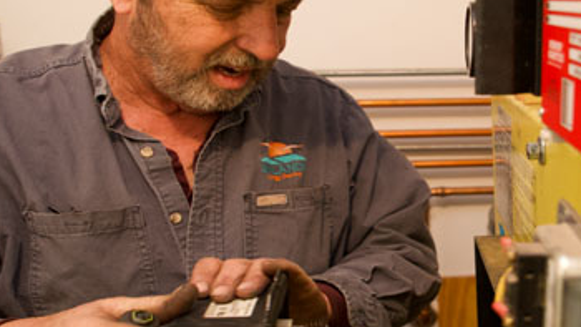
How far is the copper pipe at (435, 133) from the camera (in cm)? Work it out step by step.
Edge pixels: (382, 134), (491, 132)
Real size ≈ 33.2 cm
Apparent size = √((491 - 382)² + (134 - 132)²) = 109 px
Focal length ≈ 680 px
Depth = focal length × real size / apparent size = 680 × 33.2 / 109 = 207.1 cm
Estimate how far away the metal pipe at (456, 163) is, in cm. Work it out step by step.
Edge pixels: (413, 164), (493, 162)
Real size ≈ 24.3 cm
Apparent size = √((493 - 413)² + (164 - 162)²) = 80 px
Depth = focal length × real size / apparent size = 680 × 24.3 / 80 = 206.6 cm
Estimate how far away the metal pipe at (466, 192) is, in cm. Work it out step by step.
Edge pixels: (431, 192), (493, 192)
Real size ≈ 19.1 cm
Apparent size = 493 - 431 = 62 px
Depth = focal length × real size / apparent size = 680 × 19.1 / 62 = 209.5 cm
